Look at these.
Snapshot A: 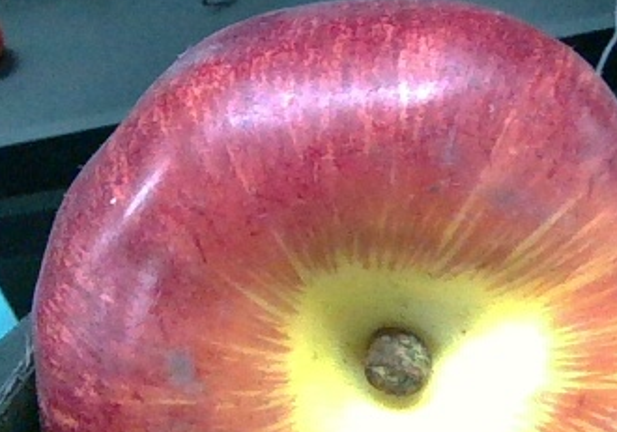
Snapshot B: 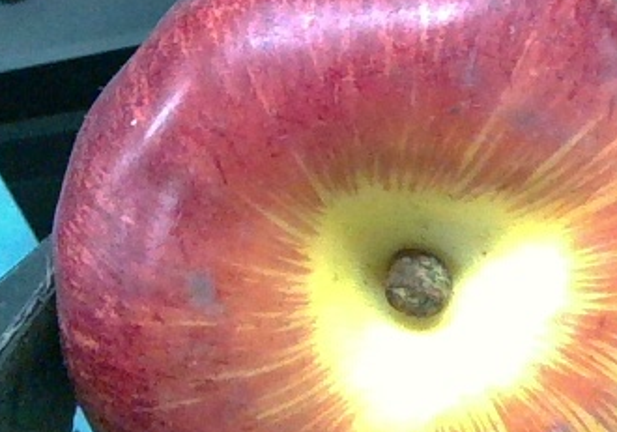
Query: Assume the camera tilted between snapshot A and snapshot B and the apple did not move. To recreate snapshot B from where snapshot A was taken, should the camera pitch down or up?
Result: Down
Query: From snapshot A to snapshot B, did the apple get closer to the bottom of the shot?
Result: No
